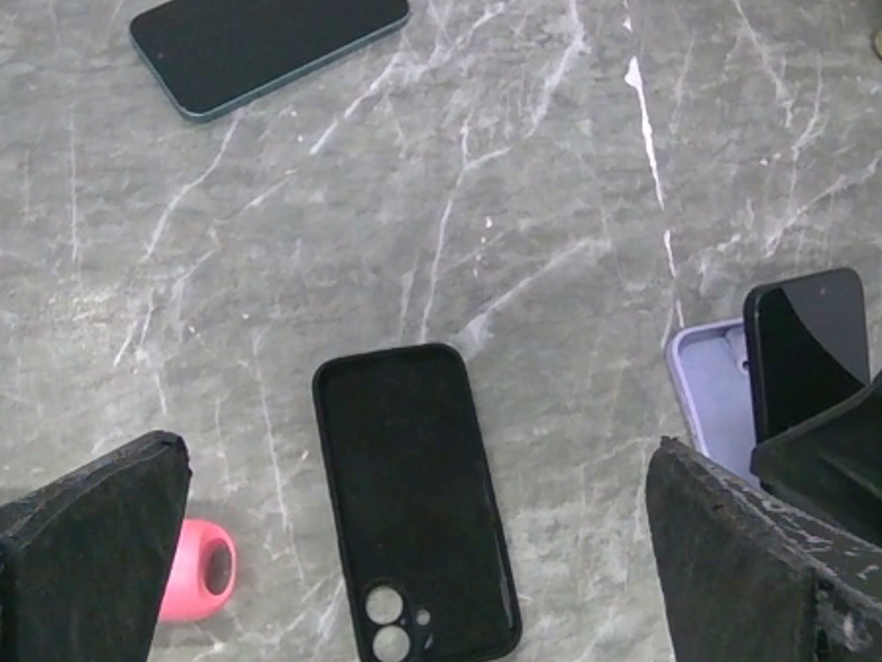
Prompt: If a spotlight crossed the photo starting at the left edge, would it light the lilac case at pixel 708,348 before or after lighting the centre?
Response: after

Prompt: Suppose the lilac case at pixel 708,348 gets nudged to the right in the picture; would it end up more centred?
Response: no

